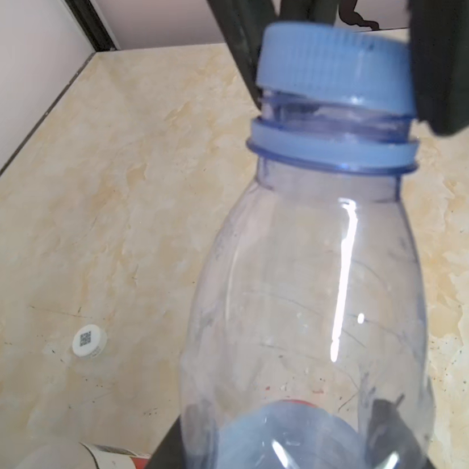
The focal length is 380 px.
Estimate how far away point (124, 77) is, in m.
0.66
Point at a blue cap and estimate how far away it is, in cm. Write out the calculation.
Pixel: (321, 62)
Endpoints: (260, 53), (410, 78)
Size in pixels = sqrt((410 - 260)^2 + (78 - 53)^2) = 152 px
Actual size ≈ 2.5 cm
Distance = focal length * actual size / size in pixels = 380 * 2.5 / 152 = 6.2 cm
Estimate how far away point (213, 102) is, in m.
0.57
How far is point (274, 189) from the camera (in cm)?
6.8
